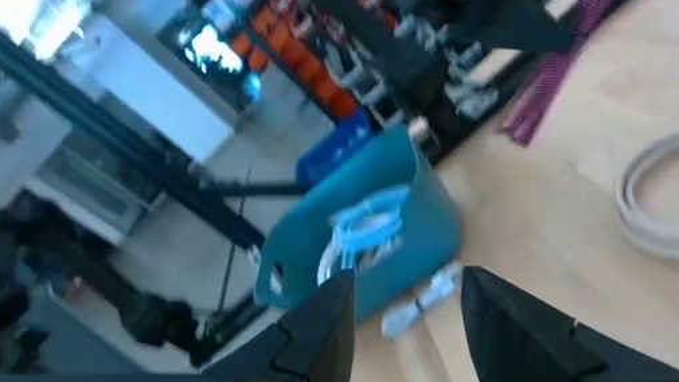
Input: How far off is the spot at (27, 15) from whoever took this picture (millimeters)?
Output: 4621 mm
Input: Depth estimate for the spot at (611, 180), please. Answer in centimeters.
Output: 42.9 cm
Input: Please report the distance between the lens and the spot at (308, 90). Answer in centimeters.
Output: 273.8 cm
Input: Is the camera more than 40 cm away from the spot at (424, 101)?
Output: yes
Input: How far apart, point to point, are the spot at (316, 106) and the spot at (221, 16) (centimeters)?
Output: 80.8 cm
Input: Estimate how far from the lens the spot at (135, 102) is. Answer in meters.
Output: 5.333 m
